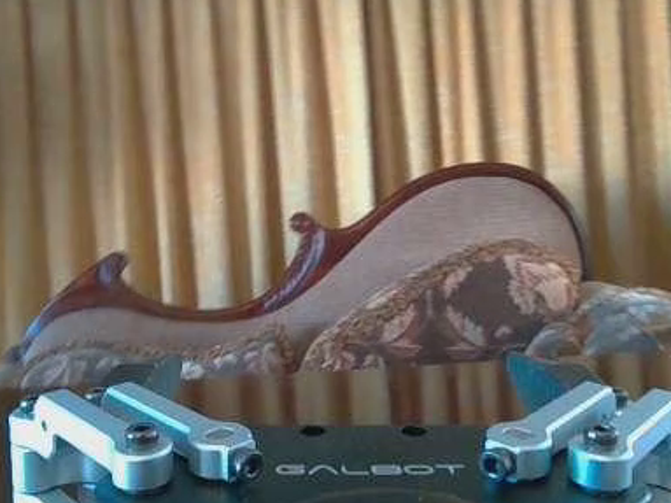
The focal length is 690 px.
| nearer item, the spot at (456, 216) vs the spot at (419, 389) | the spot at (419, 389) |
| nearer item, the spot at (452, 67) vs the spot at (162, 337) | the spot at (162, 337) |
| real distance the spot at (419, 389) to the spot at (162, 337) | 133 centimeters |
| direct distance the spot at (456, 216)–the spot at (123, 181) | 129 centimeters |
| direct distance the spot at (452, 67)–the spot at (25, 85) | 161 centimeters |
| viewer distance to the spot at (25, 85) | 251 centimeters |
